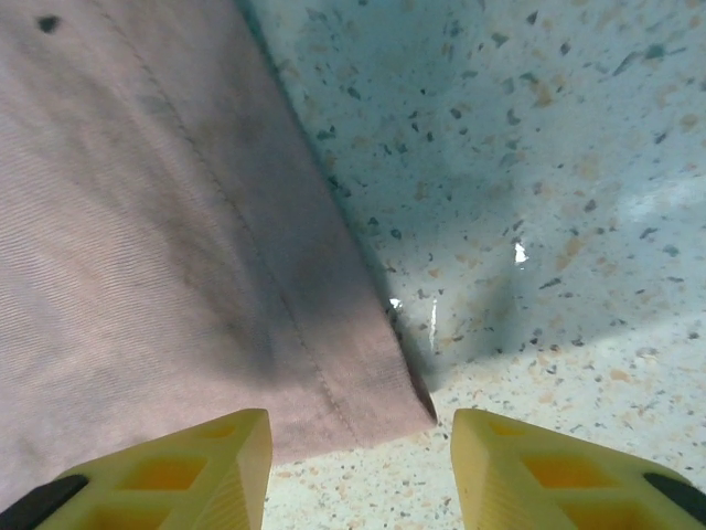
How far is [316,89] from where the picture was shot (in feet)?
0.26

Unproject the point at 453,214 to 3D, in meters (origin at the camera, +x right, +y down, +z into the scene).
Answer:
(0.020, -0.011, 0.088)

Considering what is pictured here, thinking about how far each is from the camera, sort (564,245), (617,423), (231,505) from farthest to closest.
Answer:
1. (617,423)
2. (564,245)
3. (231,505)

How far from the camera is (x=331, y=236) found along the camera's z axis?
0.297ft

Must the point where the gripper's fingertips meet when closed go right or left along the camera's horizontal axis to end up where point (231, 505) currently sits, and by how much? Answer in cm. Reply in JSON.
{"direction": "left", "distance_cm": 2.1}

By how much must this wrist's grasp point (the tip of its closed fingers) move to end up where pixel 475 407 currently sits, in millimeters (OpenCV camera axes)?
(30, 1, 17)

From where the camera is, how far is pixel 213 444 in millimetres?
74

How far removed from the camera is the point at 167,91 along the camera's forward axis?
80 mm

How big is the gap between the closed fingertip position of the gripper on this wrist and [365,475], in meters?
0.04

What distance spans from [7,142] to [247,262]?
0.172 ft

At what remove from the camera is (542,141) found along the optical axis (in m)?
0.08

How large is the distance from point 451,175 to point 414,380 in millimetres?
50

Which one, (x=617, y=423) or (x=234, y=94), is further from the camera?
(x=617, y=423)

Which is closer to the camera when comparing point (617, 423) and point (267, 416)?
point (267, 416)

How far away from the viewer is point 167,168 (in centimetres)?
8.6

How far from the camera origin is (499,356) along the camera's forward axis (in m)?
0.10

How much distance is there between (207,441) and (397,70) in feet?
0.24

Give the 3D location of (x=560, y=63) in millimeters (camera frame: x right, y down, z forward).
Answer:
(36, -36, 75)

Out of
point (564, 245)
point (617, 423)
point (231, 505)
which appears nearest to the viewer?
point (231, 505)

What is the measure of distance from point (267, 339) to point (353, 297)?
24mm

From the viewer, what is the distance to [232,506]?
0.225ft

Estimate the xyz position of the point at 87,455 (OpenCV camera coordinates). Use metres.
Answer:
(-0.079, 0.055, 0.126)

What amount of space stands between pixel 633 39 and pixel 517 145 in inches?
0.96

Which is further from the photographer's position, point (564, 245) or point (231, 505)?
point (564, 245)

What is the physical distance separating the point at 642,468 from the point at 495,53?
0.232 ft

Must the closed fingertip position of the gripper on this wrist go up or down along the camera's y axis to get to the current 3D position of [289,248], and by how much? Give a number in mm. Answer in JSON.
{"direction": "up", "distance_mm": 39}

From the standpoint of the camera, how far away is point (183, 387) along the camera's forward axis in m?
0.11
